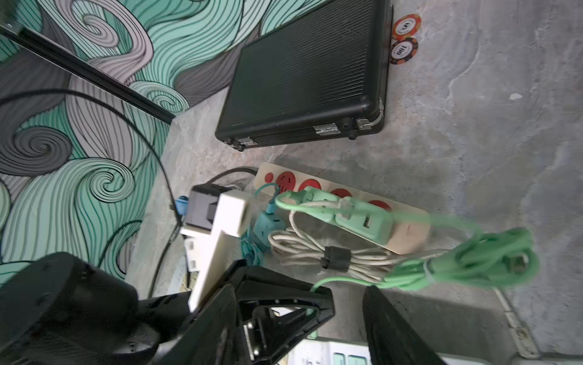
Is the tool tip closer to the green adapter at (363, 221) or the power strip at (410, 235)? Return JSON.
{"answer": "green adapter"}
